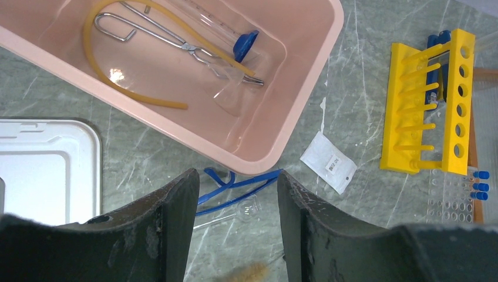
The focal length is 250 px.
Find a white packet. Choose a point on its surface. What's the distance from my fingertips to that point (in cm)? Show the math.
Where the fingertips would meet: at (237, 172), depth ≈ 14.9 cm
White packet: at (329, 163), depth ≈ 41.2 cm
Ahead = object depth − fingertip depth = 41.2 − 14.9 = 26.3 cm
Right of the fingertips ≈ 13.8 cm
Down from the fingertips ≈ 1.6 cm
Distance = √(ahead² + right² + down²) = √(26.3² + 13.8² + 1.6²) = 29.7 cm
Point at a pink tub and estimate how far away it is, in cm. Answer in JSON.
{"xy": [57, 17], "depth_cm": 28.1}
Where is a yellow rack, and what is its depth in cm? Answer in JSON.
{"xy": [405, 126], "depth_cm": 44.2}
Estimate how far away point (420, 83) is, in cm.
46.7
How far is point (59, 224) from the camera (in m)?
0.291
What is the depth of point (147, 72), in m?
0.343
